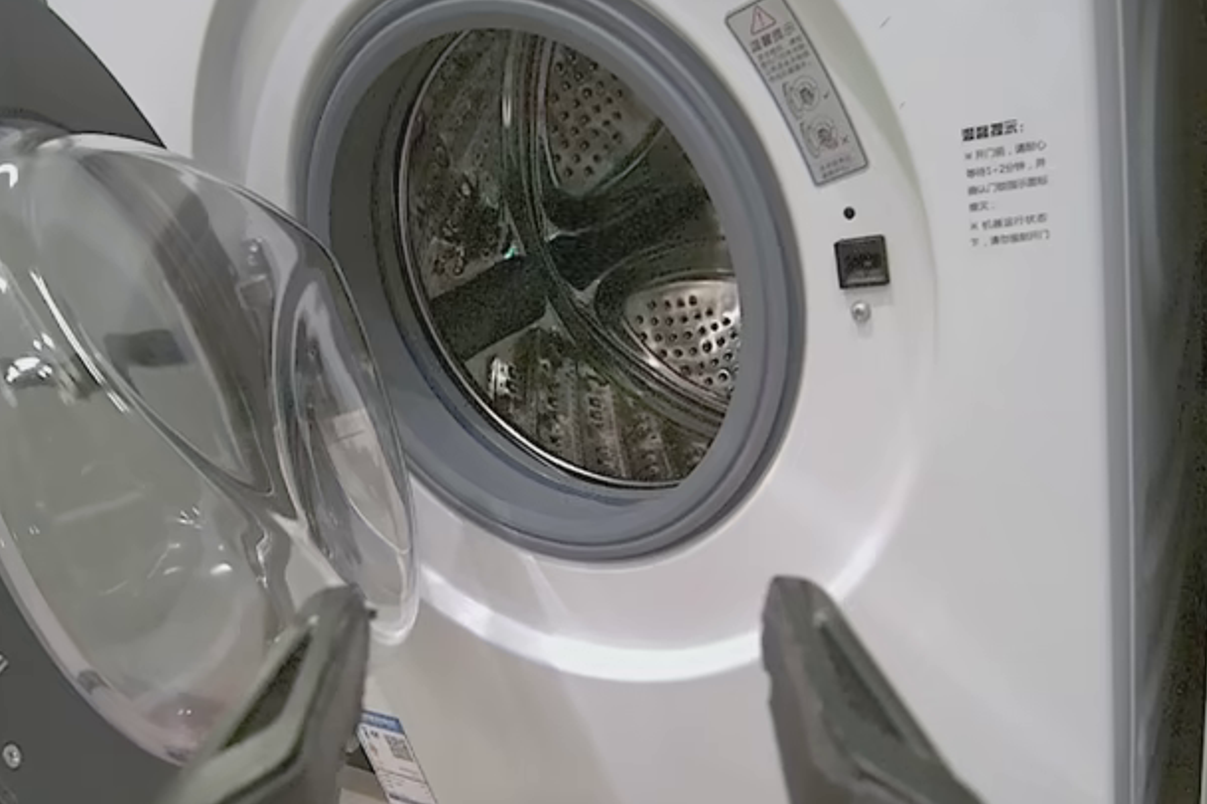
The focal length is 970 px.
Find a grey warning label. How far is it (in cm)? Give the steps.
Pixel: (765, 24)
Edges: (752, 3), (847, 175)
Size in pixels = sqrt((847 - 752)**2 + (175 - 3)**2) = 196 px
Real size ~ 8.3 cm
Distance = focal length * real size / size in pixels = 970 * 8.3 / 196 = 41.1 cm
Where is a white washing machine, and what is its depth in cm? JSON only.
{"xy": [668, 30], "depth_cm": 43.6}
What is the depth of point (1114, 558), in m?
0.42
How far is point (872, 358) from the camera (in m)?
0.45
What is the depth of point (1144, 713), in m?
0.47
